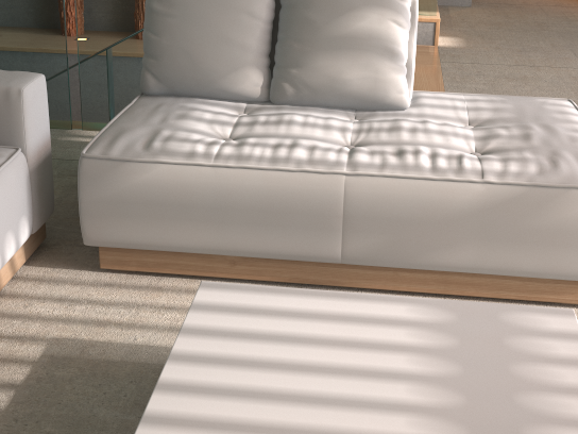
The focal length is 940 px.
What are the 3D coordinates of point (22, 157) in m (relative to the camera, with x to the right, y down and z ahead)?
(-0.79, -0.18, 2.77)

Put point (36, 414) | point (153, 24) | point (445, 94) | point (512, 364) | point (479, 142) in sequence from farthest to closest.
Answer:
point (445, 94) → point (153, 24) → point (479, 142) → point (36, 414) → point (512, 364)

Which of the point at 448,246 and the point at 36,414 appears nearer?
the point at 36,414

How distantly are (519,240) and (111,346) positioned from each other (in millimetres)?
1166

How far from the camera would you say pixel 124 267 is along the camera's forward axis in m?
2.89

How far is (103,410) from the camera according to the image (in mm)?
2256

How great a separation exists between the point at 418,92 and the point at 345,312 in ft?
4.93

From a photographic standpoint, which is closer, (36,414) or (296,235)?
(36,414)

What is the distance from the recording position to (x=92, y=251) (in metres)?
3.05

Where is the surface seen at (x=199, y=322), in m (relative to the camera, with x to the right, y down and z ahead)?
(-0.20, 0.24, 2.15)

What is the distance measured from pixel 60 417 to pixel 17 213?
75cm

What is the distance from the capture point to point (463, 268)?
2727 mm

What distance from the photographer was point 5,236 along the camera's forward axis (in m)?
2.66

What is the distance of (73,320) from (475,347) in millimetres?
1155

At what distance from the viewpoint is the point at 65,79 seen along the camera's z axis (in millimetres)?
4105

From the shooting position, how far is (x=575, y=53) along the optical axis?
577cm

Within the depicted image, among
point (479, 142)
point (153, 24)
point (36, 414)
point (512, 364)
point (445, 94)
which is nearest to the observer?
point (512, 364)

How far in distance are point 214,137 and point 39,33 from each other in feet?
4.90

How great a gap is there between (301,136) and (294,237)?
0.36 metres

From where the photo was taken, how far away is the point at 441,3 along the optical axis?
7.17 metres

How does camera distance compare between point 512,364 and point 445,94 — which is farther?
point 445,94

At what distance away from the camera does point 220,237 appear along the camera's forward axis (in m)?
2.77

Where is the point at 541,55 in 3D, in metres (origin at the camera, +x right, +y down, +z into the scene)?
(1.54, -0.98, 5.70)
